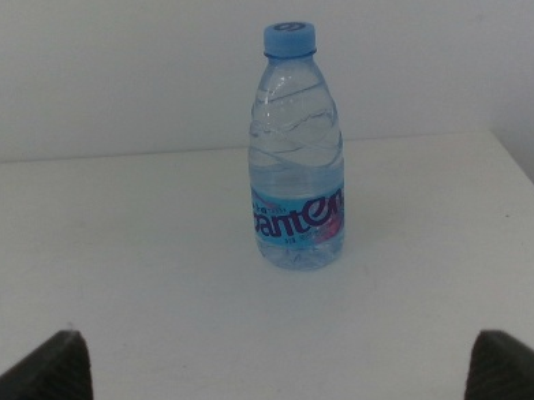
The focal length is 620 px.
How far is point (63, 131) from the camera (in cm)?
64.8
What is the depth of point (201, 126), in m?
0.643
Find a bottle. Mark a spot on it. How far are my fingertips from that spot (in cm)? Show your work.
Where the fingertips would meet: pixel (280, 376), depth ≈ 11.9 cm
Bottle: pixel (295, 139), depth ≈ 39.0 cm
Forward = object depth - fingertip depth = 39.0 - 11.9 = 27.1 cm
Right of the fingertips ≈ 2.5 cm
Down from the fingertips ≈ -7.7 cm
Total distance = sqrt(forward^2 + right^2 + down^2) = sqrt(27.1^2 + 2.5^2 + (-7.7)^2) = 28.3 cm
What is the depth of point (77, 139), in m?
0.652
